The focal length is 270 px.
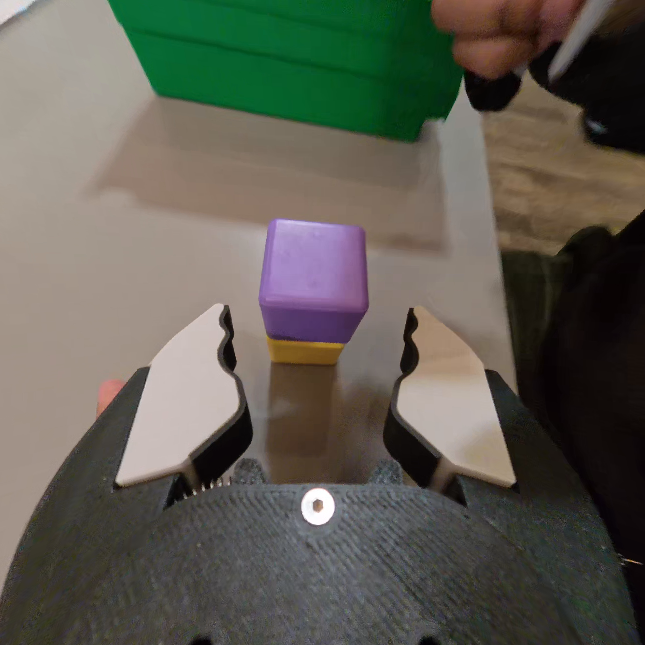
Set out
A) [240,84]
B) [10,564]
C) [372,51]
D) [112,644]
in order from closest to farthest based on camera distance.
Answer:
[112,644], [10,564], [372,51], [240,84]

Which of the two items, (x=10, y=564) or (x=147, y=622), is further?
(x=10, y=564)

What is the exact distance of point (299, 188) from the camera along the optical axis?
237 mm

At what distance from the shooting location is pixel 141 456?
0.204ft

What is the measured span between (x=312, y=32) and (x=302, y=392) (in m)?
0.265

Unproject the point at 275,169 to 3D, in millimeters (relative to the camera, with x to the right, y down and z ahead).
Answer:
(-42, -137, 243)

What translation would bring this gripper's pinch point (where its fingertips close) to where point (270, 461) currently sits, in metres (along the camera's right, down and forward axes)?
(-0.027, 0.087, 0.006)

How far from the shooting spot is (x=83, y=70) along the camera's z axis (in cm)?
27.1

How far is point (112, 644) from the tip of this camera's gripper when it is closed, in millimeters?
123

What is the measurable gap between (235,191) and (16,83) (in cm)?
24.2

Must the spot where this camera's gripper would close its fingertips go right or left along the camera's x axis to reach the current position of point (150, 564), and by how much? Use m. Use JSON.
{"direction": "left", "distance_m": 0.026}

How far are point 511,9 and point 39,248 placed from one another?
295mm

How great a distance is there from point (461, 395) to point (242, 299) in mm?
151

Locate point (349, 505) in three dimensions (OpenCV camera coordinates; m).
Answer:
(0.005, 0.034, 0.050)

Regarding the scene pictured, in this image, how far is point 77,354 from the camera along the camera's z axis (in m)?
0.162

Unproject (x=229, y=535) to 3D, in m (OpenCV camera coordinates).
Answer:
(-0.016, 0.036, 0.046)

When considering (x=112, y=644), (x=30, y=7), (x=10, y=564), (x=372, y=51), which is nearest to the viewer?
(x=112, y=644)

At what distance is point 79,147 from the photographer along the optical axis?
22.9 centimetres

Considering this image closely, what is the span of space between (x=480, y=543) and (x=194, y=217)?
9.52 inches

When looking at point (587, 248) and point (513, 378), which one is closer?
point (513, 378)

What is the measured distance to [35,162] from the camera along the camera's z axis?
0.713 feet

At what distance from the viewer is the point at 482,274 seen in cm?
21.9

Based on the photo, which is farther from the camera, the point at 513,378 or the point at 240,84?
the point at 240,84

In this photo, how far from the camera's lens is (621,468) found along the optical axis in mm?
181

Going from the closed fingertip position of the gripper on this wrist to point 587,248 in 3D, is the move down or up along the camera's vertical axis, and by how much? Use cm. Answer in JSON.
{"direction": "up", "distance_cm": 7.4}

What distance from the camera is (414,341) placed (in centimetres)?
9.8

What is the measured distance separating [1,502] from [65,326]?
0.305ft
